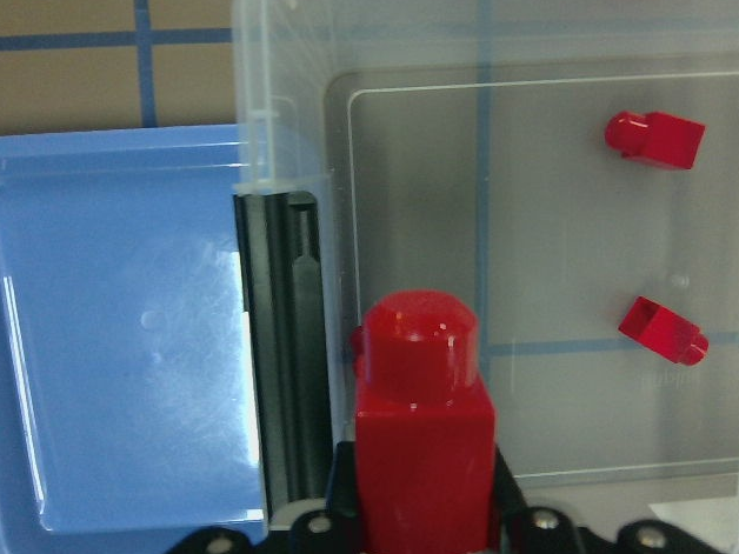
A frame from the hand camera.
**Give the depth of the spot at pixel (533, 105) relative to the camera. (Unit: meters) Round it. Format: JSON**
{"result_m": 0.39}

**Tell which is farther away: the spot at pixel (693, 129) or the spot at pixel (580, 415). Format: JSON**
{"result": "spot at pixel (580, 415)"}

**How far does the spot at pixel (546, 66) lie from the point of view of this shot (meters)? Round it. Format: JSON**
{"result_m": 0.39}

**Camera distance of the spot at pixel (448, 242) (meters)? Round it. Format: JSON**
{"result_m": 0.40}

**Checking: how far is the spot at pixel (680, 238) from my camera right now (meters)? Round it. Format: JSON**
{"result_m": 0.41}

